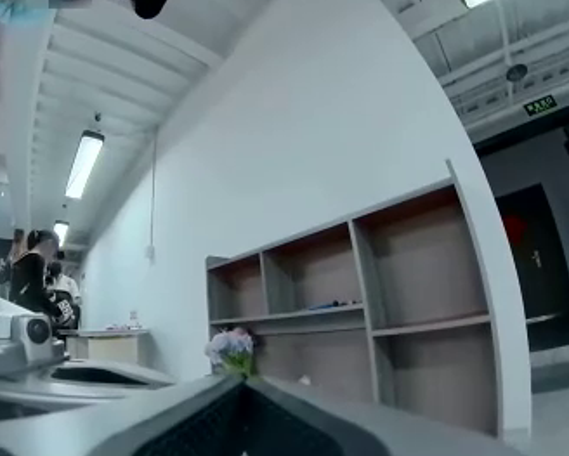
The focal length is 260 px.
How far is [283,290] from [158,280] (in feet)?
3.936

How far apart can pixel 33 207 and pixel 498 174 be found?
6.181 meters

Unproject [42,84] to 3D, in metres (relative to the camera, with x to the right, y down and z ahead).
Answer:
(-1.817, -1.166, 1.417)

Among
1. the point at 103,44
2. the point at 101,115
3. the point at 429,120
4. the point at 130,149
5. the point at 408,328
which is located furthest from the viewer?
the point at 130,149

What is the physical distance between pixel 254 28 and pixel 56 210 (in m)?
3.658

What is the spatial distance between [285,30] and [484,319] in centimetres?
146.1

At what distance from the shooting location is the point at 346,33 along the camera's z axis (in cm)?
93.3

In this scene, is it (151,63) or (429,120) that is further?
(151,63)

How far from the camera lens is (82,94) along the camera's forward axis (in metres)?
1.652

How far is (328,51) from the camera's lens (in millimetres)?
978

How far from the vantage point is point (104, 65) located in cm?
150.7

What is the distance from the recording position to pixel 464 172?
605 mm

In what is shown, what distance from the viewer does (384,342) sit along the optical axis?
584mm

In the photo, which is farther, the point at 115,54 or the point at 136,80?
the point at 136,80

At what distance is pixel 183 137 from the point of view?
1750 millimetres

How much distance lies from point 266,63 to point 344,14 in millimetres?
457

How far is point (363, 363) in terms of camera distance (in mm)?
665

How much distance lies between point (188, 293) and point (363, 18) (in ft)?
5.046

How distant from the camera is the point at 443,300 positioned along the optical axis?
573mm

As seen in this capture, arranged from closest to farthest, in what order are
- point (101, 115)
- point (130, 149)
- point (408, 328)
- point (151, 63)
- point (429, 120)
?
point (408, 328)
point (429, 120)
point (151, 63)
point (101, 115)
point (130, 149)

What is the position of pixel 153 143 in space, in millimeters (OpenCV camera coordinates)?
(-1186, -802, 2198)

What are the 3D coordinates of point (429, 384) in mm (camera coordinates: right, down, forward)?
(364, 373, 541)

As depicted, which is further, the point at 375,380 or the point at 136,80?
the point at 136,80
